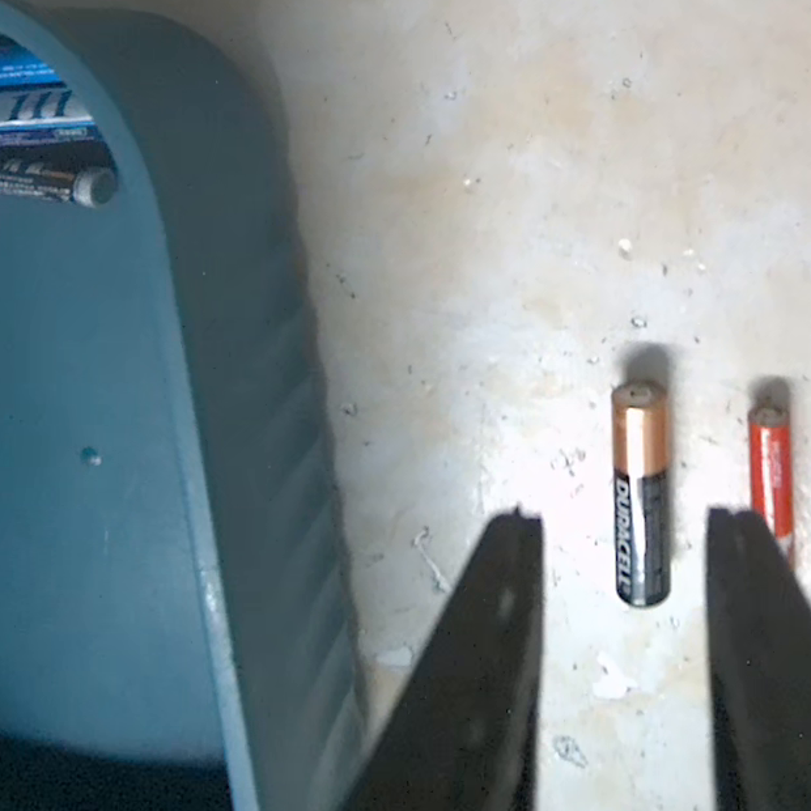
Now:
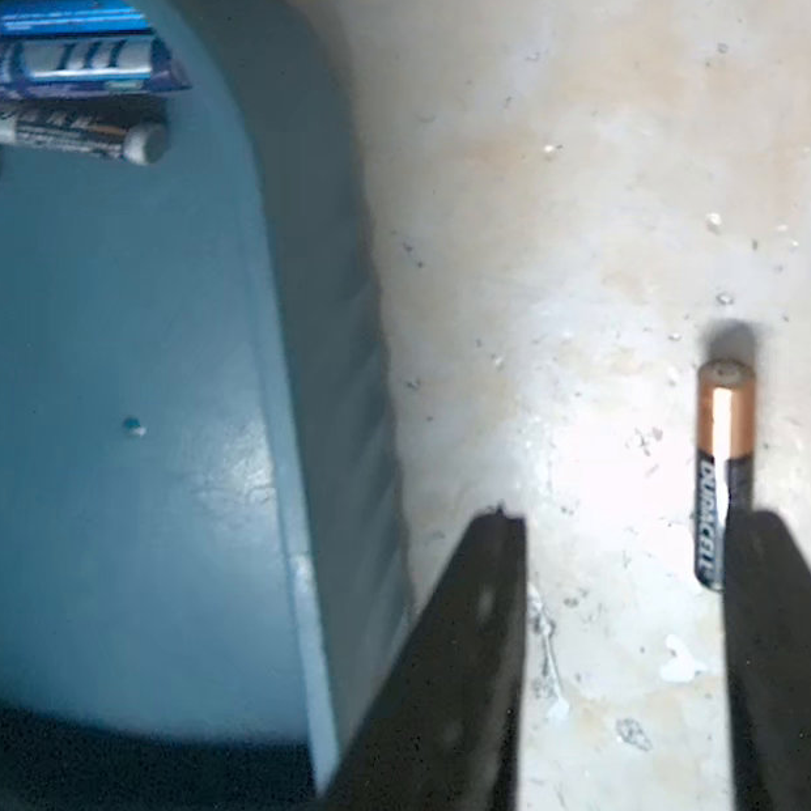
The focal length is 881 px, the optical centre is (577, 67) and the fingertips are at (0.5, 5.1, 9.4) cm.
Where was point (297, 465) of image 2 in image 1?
[207, 498]
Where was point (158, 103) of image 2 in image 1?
[103, 149]
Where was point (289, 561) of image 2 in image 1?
[196, 581]
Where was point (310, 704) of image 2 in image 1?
[226, 728]
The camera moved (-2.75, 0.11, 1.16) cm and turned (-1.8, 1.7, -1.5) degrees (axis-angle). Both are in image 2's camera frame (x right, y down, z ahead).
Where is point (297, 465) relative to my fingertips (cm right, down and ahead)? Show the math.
In image 1: (207, 498)
Lens distortion: small
Without the rotation = (207, 498) rotated by (1.8, -1.7, 1.5) degrees = (171, 459)
Shift in x = 171 - 297 = -126 px
Pixels from centre = 171 - 577 = -406 px
Depth = (focal length * move right - pixels from centre * move ahead) / shift = (881 * (-2.75) - (-406) * 1.16) / (-126) = (-2422.75 - (-470.96)) / (-126) = -1951.79 / (-126) = 15.5 cm
Right of the camera ≈ -4.9 cm
Down from the camera ≈ 6.5 cm
From the fingertips = (right, down, depth) - fingertips = (-4.9, 6.5, 15.5) - (0.5, 5.1, 9.4) = (-5.4, 1.4, 6.1) cm
If I closed now, would that point be between the fingertips? no
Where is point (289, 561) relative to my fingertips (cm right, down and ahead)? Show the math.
In image 1: (196, 581)
Lens distortion: small
Without the rotation = (196, 581) rotated by (1.8, -1.7, 1.5) degrees = (159, 541)
Shift in x = 159 - 289 = -130 px
Pixels from centre = 159 - 577 = -418 px
Depth = (focal length * move right - pixels from centre * move ahead) / shift = (881 * (-2.75) - (-418) * 1.16) / (-130) = (-2422.75 - (-484.88)) / (-130) = -1937.87 / (-130) = 14.9 cm
Right of the camera ≈ -4.9 cm
Down from the camera ≈ 7.8 cm
From the fingertips = (right, down, depth) - fingertips = (-4.9, 7.8, 14.9) - (0.5, 5.1, 9.4) = (-5.4, 2.7, 5.5) cm
If I closed now, would that point be between the fingertips? no
